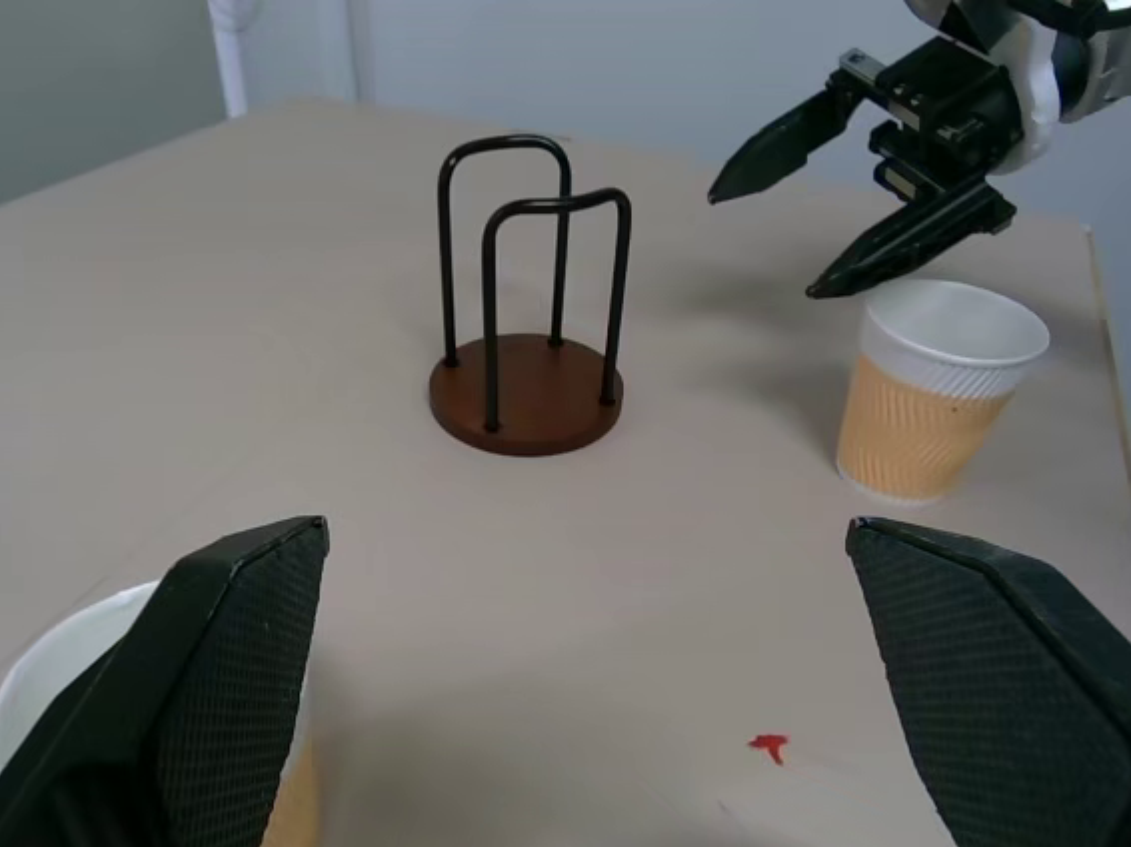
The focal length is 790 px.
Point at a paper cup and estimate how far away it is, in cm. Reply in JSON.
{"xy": [910, 428], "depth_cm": 32.7}
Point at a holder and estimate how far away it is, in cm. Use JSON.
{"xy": [558, 400], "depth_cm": 40.6}
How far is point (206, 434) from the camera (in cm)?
39.7
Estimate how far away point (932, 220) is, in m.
0.306
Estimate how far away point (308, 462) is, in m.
0.382
